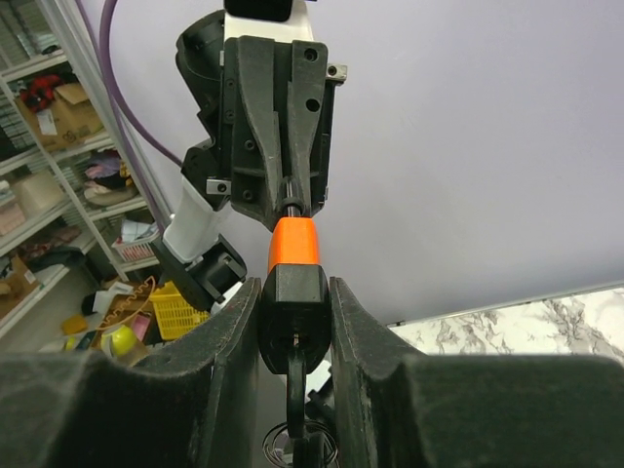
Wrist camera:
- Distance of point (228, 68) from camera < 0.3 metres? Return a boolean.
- True
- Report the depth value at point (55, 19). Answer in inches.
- From the viewpoint of this photo, point (55, 19) is 23.2 inches away.
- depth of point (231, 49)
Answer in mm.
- Measured from the camera, point (231, 49) is 223 millimetres away.
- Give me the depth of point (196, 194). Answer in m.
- Point (196, 194) appears at a camera distance of 0.404 metres.
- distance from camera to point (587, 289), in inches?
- Point (587, 289) appears at a camera distance of 29.5 inches.
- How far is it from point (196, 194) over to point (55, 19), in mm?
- Between point (196, 194) and point (55, 19), the distance is 444 millimetres.
